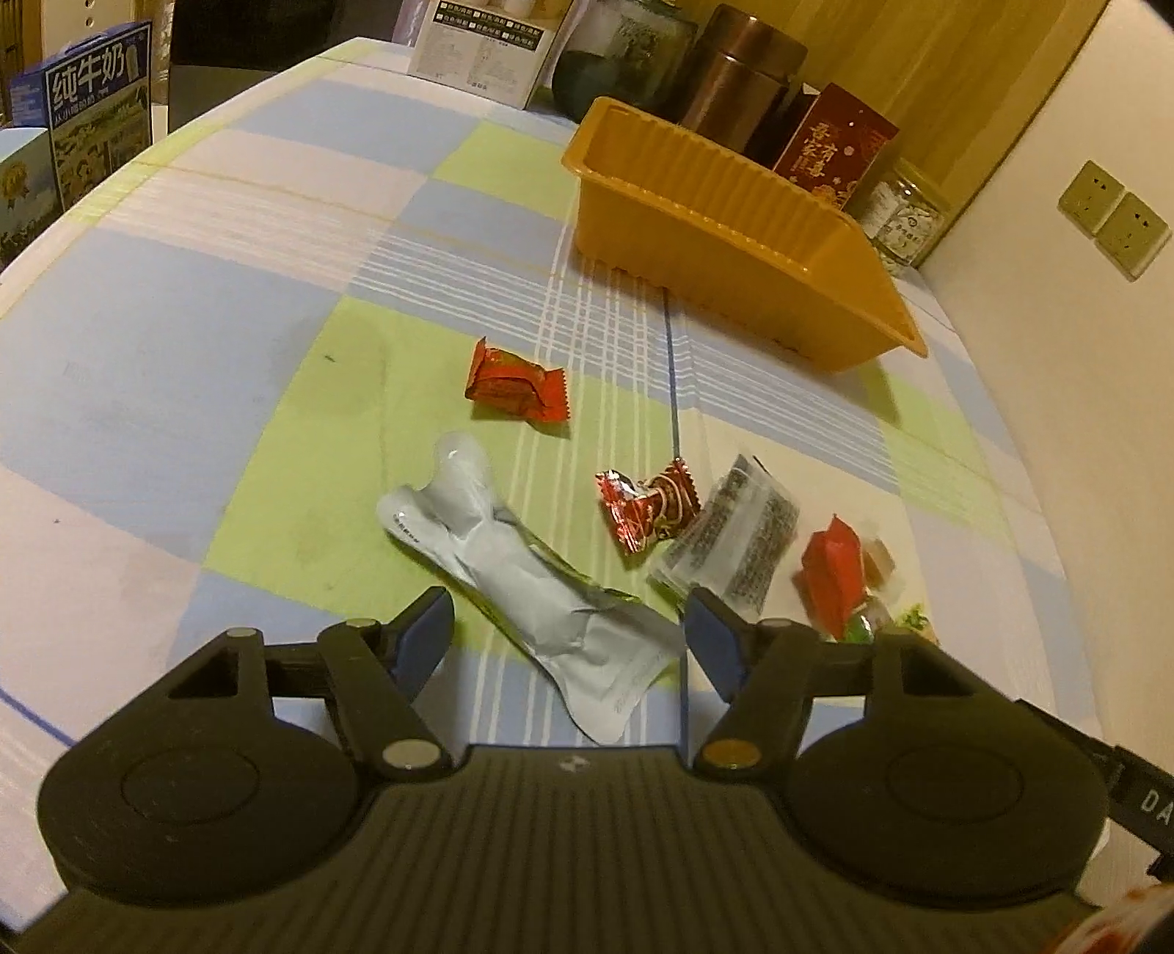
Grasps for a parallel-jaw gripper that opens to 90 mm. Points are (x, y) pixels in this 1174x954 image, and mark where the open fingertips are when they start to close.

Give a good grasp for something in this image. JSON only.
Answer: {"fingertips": [[743, 559], [864, 597]]}

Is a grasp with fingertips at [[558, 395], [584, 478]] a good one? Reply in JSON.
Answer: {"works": false, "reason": "slips"}

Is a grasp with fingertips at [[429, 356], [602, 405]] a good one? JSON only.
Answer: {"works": true}

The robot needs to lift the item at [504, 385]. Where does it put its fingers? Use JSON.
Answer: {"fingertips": [[418, 373], [605, 401]]}

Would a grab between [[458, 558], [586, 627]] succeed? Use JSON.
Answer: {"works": false, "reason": "too_narrow"}

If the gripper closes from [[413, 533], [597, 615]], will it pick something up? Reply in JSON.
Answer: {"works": false, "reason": "too_narrow"}

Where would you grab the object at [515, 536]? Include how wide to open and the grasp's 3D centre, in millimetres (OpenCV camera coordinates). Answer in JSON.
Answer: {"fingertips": [[471, 638], [564, 548]], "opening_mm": 50, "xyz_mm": [-18, 43, 183]}

